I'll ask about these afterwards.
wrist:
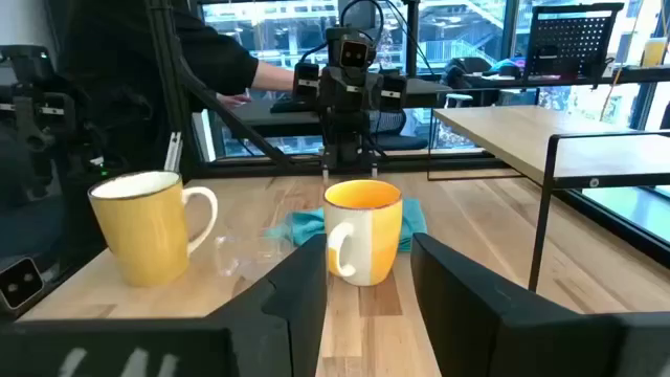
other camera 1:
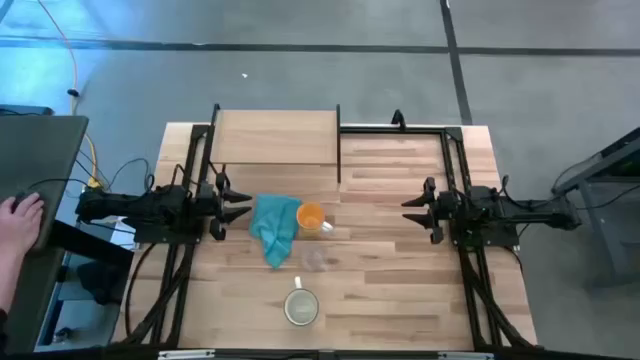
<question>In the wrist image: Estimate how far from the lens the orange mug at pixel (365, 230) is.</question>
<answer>34.4cm.</answer>
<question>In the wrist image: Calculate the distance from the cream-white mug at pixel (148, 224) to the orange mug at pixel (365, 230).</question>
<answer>Estimated: 24.3cm.</answer>
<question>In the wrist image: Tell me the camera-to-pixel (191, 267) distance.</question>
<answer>That's 43.4cm.</answer>
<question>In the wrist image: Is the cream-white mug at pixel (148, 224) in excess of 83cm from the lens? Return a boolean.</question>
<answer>false</answer>
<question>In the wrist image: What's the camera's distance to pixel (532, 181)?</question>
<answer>Pixel (532, 181) sits about 66.5cm away.</answer>
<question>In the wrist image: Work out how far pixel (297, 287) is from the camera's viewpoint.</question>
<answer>It's roughly 6.9cm from the lens.</answer>
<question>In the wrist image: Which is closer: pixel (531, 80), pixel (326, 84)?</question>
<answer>Pixel (326, 84) is nearer.</answer>
